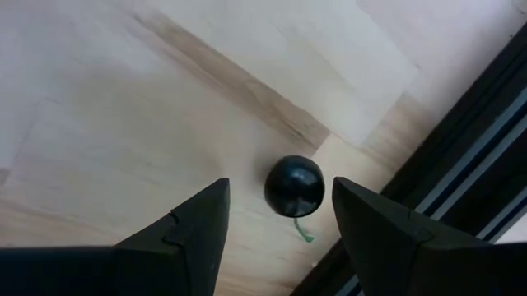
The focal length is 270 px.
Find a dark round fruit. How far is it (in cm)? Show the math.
Pixel: (294, 187)
Edges: (294, 155), (294, 218)
Span in pixels = 218 − 155 = 63 px
Real span ≈ 2.5 cm
Distance from the camera = focal length × real span ÷ span in pixels = 270 × 2.5 ÷ 63 = 10.7 cm
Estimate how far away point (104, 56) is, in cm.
8.8
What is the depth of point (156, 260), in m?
0.05
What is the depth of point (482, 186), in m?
0.15
